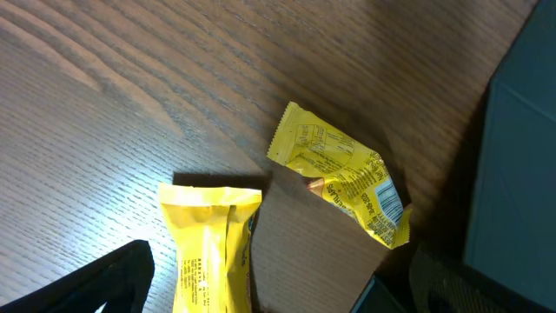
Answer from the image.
Question: Let's figure out how wide the crumpled yellow packet at 338,174 is. No need to be exact.
Answer: Just about 4 cm.

Question: depth of the crumpled yellow packet at 338,174
No need to be exact.
Answer: It's roughly 18 cm from the lens.

Question: I'm curious how long the crumpled yellow packet at 338,174 is. No need to be exact.
Answer: My estimate is 10 cm.

